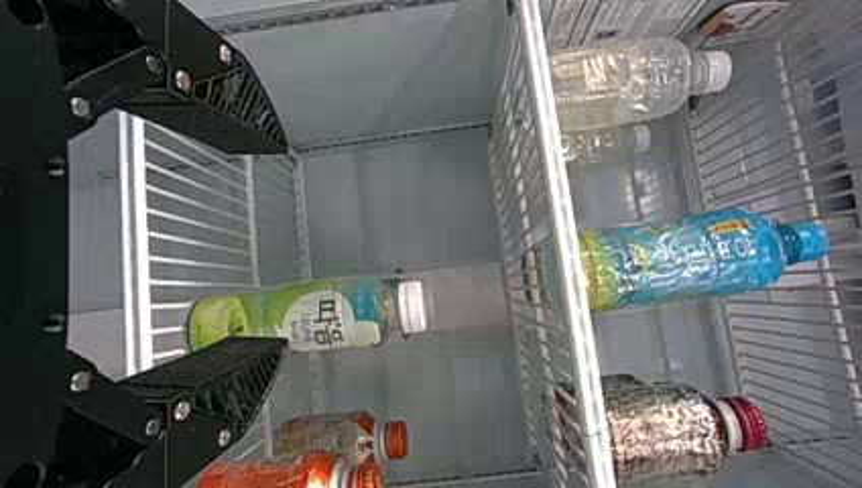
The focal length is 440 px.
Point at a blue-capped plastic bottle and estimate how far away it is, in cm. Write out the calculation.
Pixel: (714, 255)
Edges: (699, 213), (712, 296)
Size in pixels = sqrt((712 - 699)^2 + (296 - 213)^2) = 84 px
True size ≈ 6.2 cm
Distance from the camera = focal length * true size / size in pixels = 440 * 6.2 / 84 = 32.5 cm
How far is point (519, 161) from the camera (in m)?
0.415
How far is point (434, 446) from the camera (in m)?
0.599
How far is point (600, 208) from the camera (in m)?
0.632
